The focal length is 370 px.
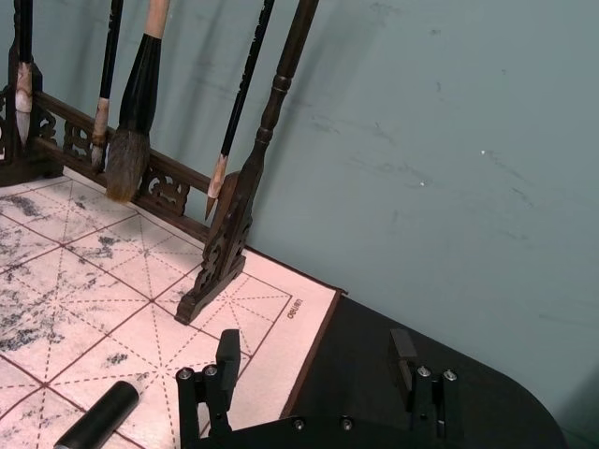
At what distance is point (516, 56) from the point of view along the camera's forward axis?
12.40 inches

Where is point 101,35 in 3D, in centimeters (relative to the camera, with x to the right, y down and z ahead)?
(-22.2, -21.5, 41.4)

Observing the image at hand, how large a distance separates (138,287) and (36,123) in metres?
0.20

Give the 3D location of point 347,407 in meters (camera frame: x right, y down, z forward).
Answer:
(0.039, 0.143, 0.286)

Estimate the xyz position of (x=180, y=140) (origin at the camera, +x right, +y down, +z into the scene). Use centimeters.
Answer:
(-13.7, -9.8, 43.1)

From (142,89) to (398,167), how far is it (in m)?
0.24

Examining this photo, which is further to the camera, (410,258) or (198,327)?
(410,258)

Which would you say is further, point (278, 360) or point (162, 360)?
point (278, 360)

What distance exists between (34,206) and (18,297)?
0.13m

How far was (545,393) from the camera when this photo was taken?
15.96 inches

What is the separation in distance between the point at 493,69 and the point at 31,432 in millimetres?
425

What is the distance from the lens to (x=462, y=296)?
1.303 feet

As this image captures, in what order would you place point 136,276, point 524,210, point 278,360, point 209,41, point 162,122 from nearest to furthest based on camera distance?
point 278,360 < point 136,276 < point 524,210 < point 209,41 < point 162,122

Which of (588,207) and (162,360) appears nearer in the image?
(162,360)

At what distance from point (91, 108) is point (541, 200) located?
0.51 m

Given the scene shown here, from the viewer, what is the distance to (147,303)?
309 millimetres

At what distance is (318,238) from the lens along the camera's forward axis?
1.380ft

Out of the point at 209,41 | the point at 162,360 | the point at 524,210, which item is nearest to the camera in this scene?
the point at 162,360

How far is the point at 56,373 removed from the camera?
9.22 inches

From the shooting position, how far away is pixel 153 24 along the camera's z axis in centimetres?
26.0

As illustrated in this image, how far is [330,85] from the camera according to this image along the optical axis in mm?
365

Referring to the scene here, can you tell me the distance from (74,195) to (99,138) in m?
0.12

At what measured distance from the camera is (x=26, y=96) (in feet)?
1.06
